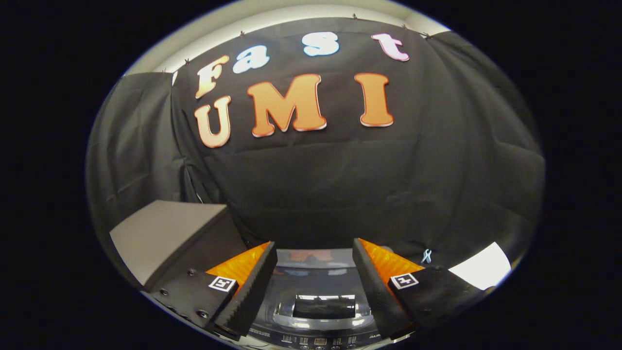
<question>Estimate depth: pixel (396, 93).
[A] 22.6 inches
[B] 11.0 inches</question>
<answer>[A]</answer>
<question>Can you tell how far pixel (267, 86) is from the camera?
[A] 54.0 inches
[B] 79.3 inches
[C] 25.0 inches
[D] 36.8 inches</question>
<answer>[C]</answer>
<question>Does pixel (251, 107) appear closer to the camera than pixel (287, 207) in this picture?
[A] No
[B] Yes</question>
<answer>[B]</answer>
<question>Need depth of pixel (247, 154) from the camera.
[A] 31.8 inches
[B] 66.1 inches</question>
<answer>[A]</answer>
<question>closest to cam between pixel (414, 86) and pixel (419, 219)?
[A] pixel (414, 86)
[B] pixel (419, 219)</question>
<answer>[A]</answer>
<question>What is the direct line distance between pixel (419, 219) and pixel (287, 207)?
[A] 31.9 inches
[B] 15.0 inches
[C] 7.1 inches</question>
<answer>[A]</answer>
